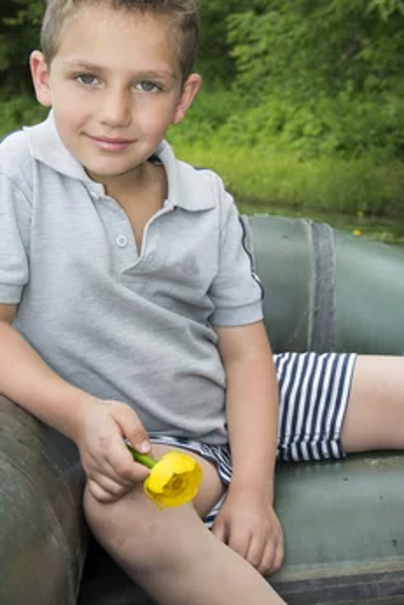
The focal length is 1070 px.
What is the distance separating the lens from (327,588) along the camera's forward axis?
134 cm

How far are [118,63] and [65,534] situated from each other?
0.58m

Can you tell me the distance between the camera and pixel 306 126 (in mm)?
11027

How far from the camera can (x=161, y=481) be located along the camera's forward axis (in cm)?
100

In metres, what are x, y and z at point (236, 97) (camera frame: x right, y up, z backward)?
(0.42, 2.46, -12.80)

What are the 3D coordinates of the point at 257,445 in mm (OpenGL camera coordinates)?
(75, -191, -1442)

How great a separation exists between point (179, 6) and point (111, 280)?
1.22ft

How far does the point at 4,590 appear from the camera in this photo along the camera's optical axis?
0.93m

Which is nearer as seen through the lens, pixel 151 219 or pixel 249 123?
pixel 151 219

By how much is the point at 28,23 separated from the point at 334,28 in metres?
9.01

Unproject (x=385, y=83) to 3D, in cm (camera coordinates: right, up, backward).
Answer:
(127, 151, -741)

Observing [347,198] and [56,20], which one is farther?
[347,198]

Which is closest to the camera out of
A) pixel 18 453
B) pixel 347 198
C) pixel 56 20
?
pixel 18 453

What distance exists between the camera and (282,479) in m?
1.50

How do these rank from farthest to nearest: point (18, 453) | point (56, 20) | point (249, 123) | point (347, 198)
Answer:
point (249, 123), point (347, 198), point (56, 20), point (18, 453)

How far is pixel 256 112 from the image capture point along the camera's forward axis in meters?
11.9

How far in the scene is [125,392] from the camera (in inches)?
56.3

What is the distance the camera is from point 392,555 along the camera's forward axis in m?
1.37

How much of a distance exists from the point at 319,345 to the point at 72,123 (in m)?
0.77

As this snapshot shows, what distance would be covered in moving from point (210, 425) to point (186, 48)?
52cm

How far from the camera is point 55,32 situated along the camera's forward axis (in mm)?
1407

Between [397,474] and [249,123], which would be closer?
[397,474]

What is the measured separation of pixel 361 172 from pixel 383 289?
6833mm
